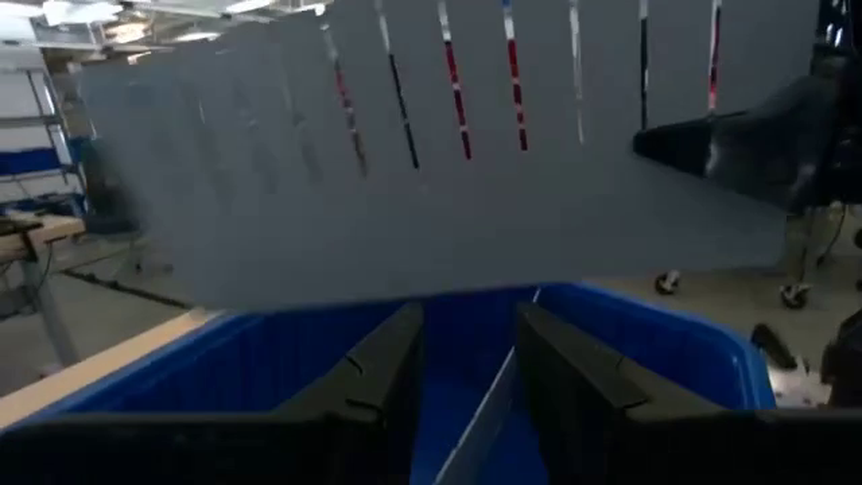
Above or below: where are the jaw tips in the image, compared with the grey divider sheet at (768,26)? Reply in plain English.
In the image, the jaw tips are below the grey divider sheet at (768,26).

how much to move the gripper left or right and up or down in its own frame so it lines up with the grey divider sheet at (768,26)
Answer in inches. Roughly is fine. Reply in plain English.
In the gripper frame, pointing the fingers straight at the grey divider sheet at (768,26) calls for a shift of 6in to the right and 3in up.

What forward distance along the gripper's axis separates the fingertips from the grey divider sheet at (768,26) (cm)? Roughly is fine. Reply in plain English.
Projected onto the approach axis, the distance from the fingertips to the grey divider sheet at (768,26) comes to 13cm.

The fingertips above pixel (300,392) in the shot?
Yes.

